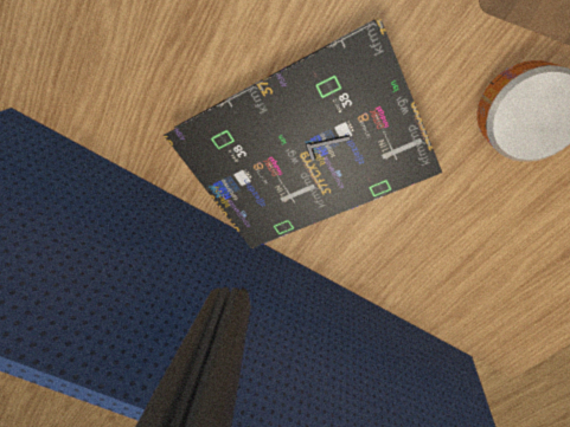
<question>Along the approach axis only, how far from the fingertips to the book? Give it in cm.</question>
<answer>about 21.9 cm</answer>
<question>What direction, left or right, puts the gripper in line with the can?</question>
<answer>right</answer>
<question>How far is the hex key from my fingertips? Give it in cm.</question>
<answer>about 21.7 cm</answer>
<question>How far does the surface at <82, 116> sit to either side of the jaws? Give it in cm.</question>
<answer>left 22.1 cm</answer>
